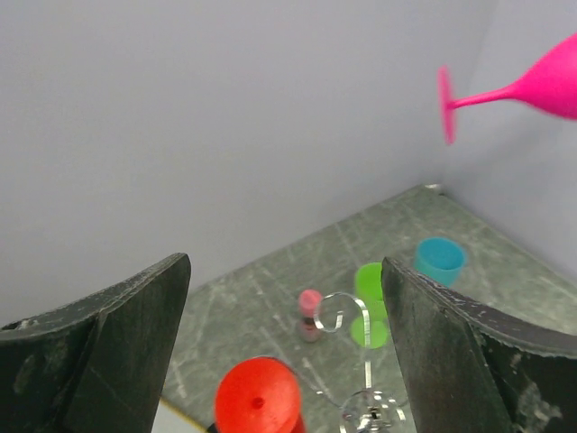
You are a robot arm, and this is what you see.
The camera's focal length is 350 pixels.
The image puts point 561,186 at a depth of 767 millimeters.
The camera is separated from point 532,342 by 66 millimeters.
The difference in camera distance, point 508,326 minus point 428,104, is -782 millimeters.
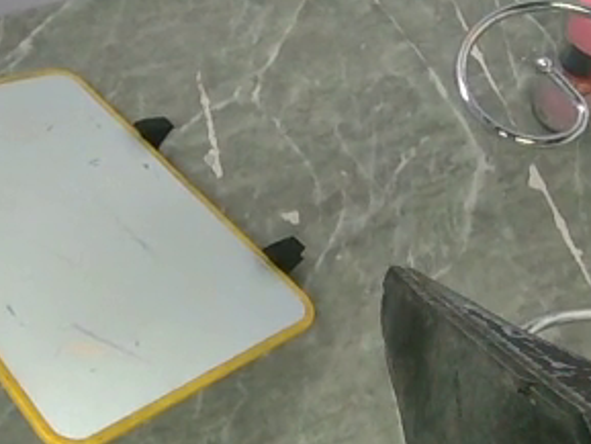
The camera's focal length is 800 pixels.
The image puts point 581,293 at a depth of 572 millimeters.
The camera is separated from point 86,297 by 465 millimeters.
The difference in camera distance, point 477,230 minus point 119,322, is 134 millimeters.
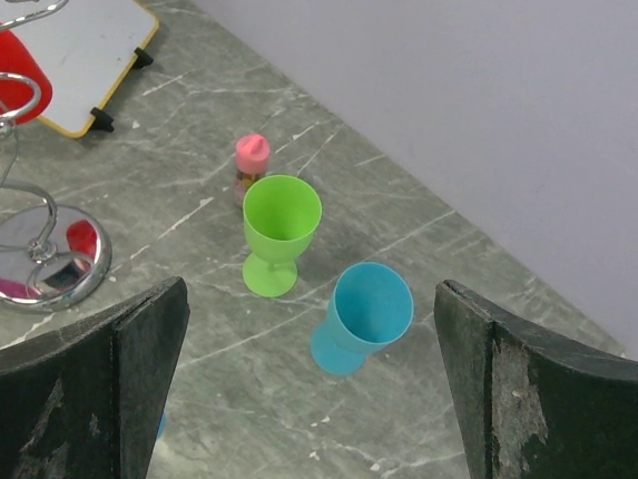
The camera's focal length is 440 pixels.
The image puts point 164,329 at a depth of 126 millimeters.
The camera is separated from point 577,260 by 611 millimeters.
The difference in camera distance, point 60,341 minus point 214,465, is -396 millimeters.
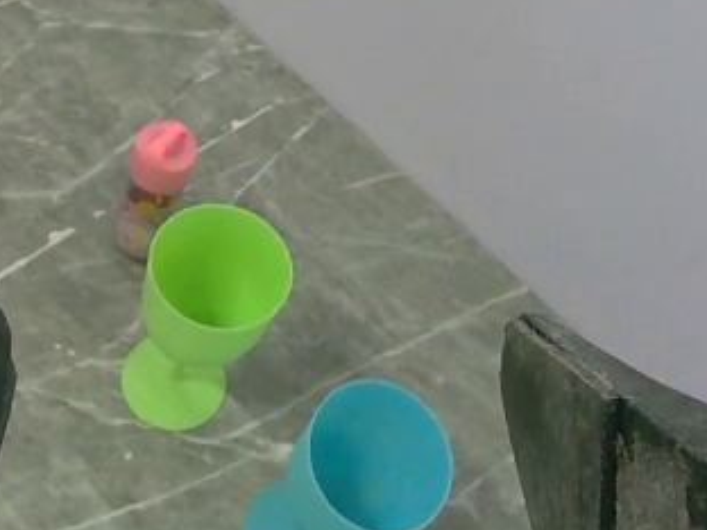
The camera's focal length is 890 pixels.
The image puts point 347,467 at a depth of 550 millimeters.
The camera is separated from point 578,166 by 685 millimeters.
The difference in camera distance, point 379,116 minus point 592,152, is 123 millimeters.
